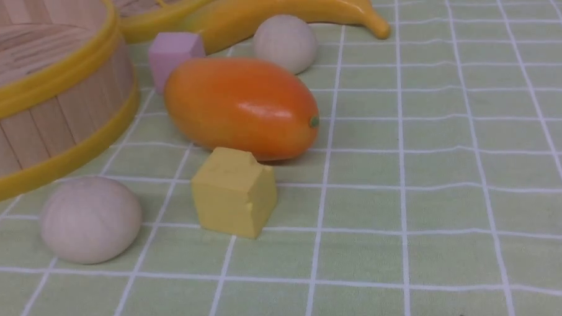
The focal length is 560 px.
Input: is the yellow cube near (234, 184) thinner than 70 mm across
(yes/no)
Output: yes
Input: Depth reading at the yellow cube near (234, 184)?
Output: Looks like 301 mm.
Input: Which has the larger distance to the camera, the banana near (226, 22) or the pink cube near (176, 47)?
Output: The banana is more distant.
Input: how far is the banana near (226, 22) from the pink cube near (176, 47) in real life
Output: Estimated: 82 mm.
